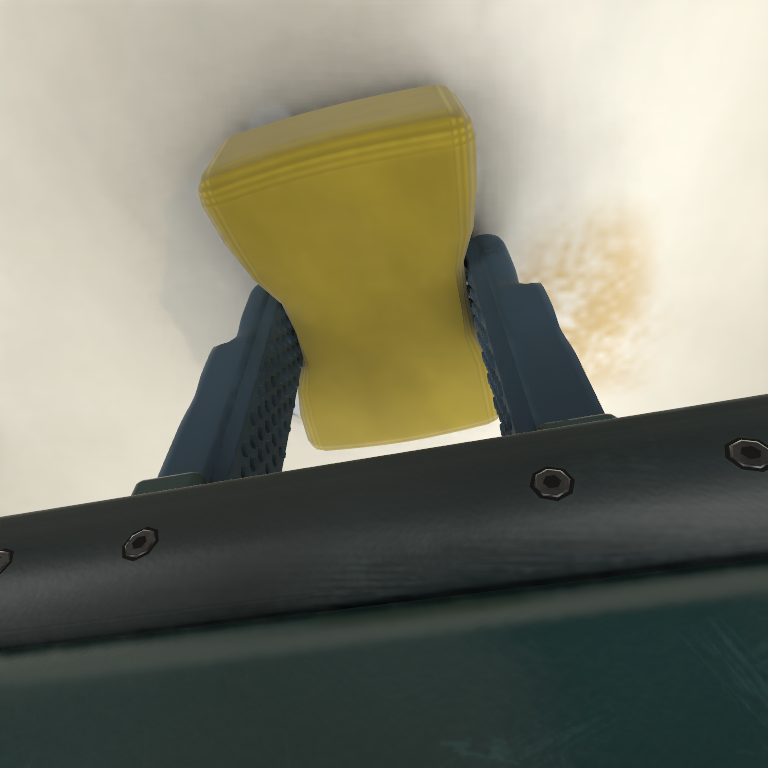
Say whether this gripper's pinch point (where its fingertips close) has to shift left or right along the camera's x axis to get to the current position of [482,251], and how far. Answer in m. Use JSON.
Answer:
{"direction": "right", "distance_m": 0.025}

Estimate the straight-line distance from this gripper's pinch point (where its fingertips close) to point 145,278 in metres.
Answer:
0.070

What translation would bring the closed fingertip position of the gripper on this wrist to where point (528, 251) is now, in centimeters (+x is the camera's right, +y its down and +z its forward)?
(4.2, -1.1, 0.2)

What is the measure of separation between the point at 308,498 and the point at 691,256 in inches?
5.56

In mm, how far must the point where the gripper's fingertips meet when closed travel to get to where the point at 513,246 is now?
40

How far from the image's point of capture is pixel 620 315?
0.542 ft

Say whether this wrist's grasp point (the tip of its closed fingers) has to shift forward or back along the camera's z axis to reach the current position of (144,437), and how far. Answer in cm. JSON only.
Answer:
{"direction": "forward", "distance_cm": 5.0}

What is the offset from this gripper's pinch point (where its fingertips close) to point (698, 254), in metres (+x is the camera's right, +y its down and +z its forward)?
(0.092, -0.011, 0.003)

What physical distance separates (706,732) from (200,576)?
50 mm

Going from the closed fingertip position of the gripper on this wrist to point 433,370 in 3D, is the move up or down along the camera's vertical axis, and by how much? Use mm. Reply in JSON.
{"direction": "down", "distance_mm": 23}

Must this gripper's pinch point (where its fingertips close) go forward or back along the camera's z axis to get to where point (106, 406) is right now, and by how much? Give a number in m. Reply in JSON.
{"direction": "forward", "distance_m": 0.040}

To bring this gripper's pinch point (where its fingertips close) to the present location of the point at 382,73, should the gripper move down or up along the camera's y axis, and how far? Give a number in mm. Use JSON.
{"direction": "up", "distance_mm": 46}

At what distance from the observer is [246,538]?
6.3 centimetres

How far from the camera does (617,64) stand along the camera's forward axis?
0.404ft

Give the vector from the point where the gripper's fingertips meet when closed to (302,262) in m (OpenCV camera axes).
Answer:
(-0.018, -0.001, -0.029)

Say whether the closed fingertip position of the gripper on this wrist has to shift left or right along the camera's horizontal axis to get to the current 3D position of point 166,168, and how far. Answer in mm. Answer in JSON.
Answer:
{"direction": "left", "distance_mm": 55}

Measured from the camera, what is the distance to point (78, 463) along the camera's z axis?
0.210 m

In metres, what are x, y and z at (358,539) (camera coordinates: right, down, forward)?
(-0.003, 0.017, 0.059)

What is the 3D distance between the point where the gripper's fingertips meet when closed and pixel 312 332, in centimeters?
2.6
